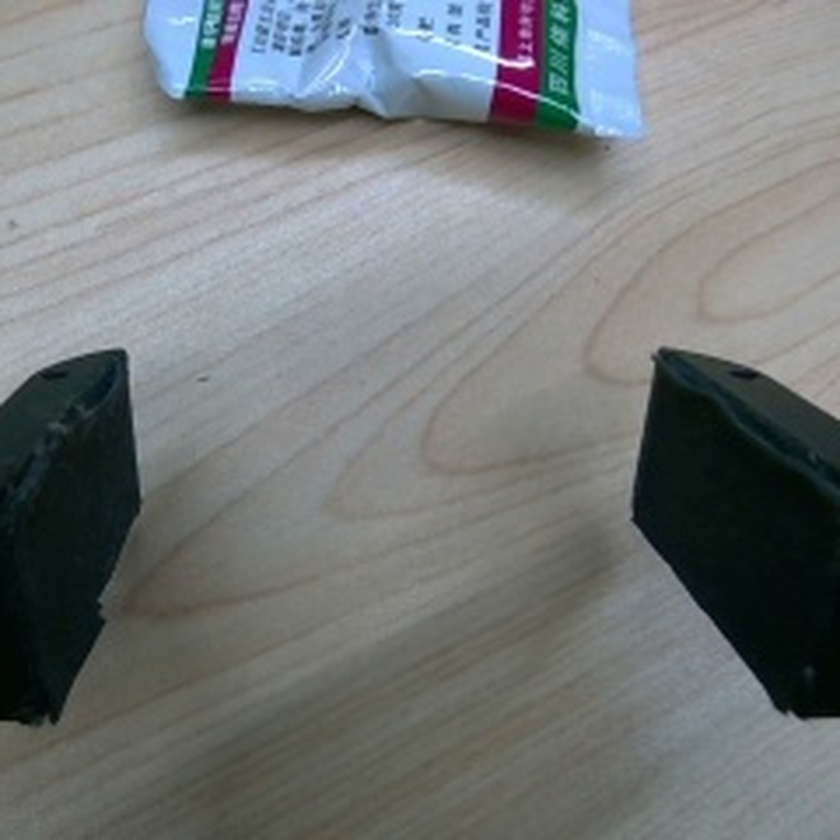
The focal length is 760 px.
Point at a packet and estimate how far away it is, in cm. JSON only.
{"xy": [400, 54], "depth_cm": 11.7}
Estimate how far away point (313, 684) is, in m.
0.101
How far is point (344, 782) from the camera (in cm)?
9.8
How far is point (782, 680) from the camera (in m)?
0.072
